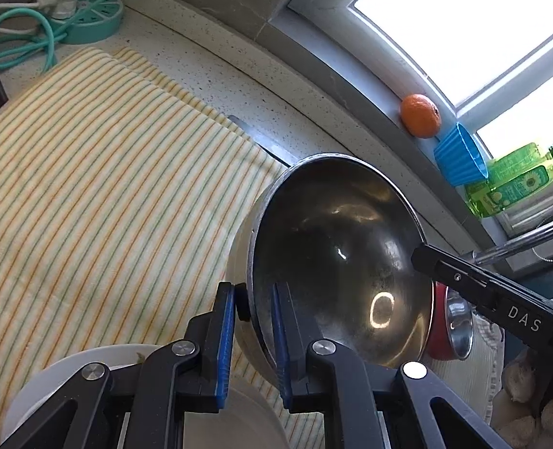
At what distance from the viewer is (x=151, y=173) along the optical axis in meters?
0.23

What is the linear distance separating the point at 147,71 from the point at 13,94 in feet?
0.54

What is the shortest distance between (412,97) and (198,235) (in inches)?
15.35

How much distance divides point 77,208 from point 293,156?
27.0 centimetres

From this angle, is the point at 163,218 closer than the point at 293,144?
Yes

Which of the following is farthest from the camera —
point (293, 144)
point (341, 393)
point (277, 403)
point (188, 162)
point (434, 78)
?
point (434, 78)

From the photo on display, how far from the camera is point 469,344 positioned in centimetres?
32.4

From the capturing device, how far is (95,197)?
193mm

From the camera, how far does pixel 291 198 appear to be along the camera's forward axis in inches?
6.86

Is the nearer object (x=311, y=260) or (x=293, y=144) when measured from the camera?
(x=311, y=260)

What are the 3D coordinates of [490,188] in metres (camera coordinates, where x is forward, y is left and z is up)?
(0.460, -0.415, 0.064)

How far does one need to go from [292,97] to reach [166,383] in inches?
16.49

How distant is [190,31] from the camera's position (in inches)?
13.83

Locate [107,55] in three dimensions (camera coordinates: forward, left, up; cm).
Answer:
(24.4, 18.0, 18.4)

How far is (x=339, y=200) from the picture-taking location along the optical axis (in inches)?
7.55

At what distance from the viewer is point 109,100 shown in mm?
227

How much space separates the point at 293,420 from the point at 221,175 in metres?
0.23

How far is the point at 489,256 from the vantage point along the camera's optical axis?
361mm

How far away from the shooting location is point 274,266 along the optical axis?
16.6 cm

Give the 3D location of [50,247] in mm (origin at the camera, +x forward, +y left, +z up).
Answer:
(162, 156, -18)

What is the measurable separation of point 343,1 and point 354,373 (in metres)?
0.51

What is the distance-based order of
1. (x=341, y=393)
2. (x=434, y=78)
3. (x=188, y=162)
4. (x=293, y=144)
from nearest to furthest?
(x=341, y=393)
(x=188, y=162)
(x=293, y=144)
(x=434, y=78)

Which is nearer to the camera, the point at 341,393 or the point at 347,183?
the point at 341,393
